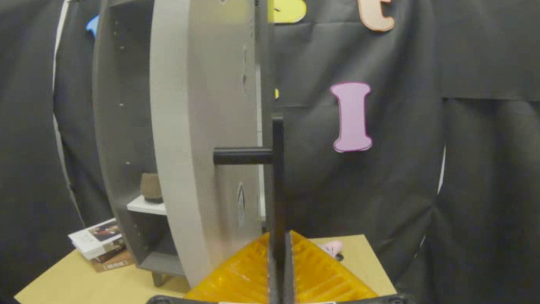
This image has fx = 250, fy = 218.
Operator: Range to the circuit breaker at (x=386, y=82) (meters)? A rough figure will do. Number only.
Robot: no circuit breaker visible
Operator: Point to a pale shelf.
Robot: (x=147, y=205)
